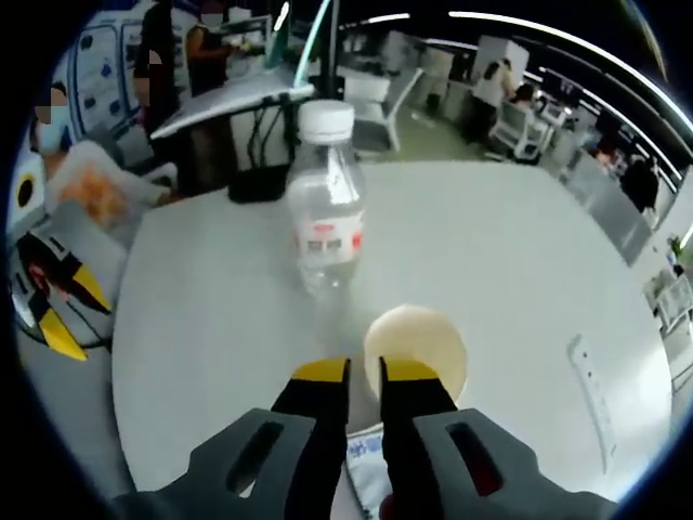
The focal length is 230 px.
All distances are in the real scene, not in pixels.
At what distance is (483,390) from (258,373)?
0.21m

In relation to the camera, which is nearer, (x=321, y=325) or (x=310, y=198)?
(x=310, y=198)

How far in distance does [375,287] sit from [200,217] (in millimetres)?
277

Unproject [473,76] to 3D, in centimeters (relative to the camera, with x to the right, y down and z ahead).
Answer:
(160.3, -244.5, 214.1)

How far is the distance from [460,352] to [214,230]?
1.037 feet

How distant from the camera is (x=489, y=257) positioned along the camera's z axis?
284 mm

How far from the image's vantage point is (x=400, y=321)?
138 mm

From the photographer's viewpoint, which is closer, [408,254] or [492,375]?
[492,375]

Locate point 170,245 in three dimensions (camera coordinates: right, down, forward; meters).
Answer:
(-0.268, -0.013, 0.251)

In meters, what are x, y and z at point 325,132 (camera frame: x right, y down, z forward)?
(-0.017, -0.065, 0.110)

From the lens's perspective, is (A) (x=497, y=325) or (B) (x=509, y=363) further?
(A) (x=497, y=325)

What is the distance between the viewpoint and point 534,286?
257mm

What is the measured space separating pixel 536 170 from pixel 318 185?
80.5 centimetres

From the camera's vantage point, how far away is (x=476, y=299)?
0.24 meters

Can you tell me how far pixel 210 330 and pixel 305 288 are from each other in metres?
0.11

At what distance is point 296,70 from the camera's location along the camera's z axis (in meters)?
0.25

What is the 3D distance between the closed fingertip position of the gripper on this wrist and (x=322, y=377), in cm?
5.7

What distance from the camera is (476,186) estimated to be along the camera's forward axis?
1.329 ft

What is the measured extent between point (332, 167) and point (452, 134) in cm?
329.1

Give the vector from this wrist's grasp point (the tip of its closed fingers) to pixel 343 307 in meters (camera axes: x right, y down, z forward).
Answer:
(-0.024, -0.003, 0.096)

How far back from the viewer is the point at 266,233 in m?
0.28

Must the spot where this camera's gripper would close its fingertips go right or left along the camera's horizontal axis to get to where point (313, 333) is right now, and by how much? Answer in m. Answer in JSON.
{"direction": "left", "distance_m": 0.052}

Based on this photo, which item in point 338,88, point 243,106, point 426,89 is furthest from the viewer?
point 426,89

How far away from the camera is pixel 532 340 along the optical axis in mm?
204

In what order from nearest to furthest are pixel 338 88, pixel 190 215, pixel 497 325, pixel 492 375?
pixel 492 375 < pixel 497 325 < pixel 190 215 < pixel 338 88

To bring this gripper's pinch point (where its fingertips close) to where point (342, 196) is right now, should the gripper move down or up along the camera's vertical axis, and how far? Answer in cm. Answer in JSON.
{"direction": "up", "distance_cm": 9.1}

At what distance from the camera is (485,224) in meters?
0.33
